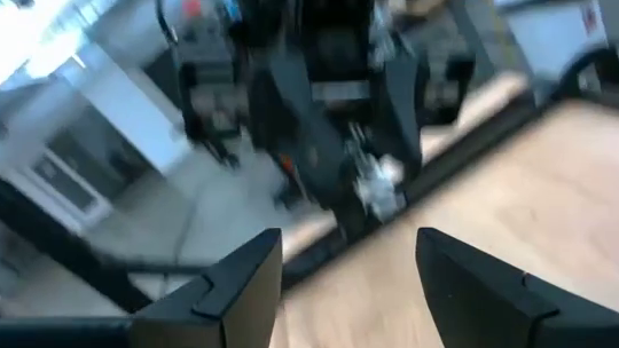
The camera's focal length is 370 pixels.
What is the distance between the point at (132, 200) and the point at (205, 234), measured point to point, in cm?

220.2

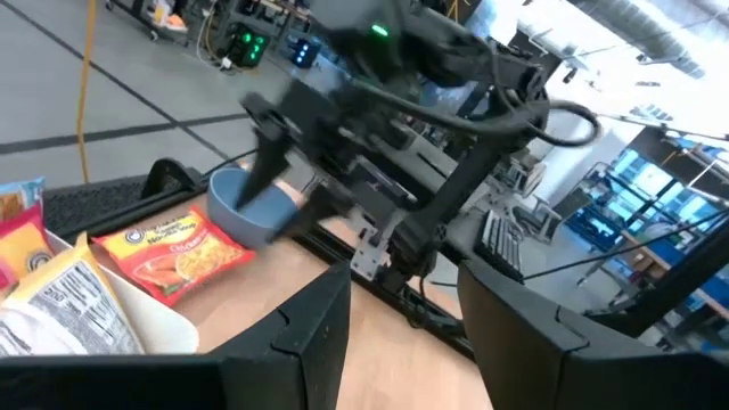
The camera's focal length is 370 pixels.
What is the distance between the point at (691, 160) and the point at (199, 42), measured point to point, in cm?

556.4

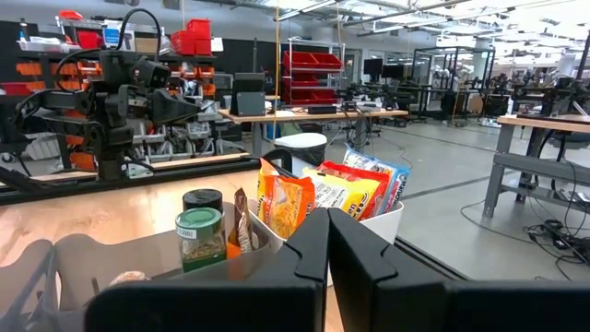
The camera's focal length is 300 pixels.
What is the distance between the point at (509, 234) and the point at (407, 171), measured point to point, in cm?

238.0

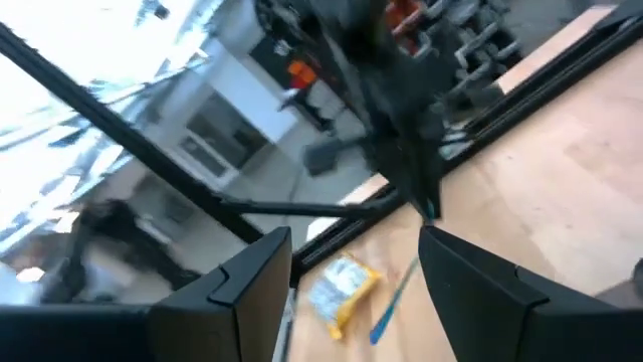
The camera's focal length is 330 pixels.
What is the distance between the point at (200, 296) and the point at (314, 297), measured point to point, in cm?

52.8

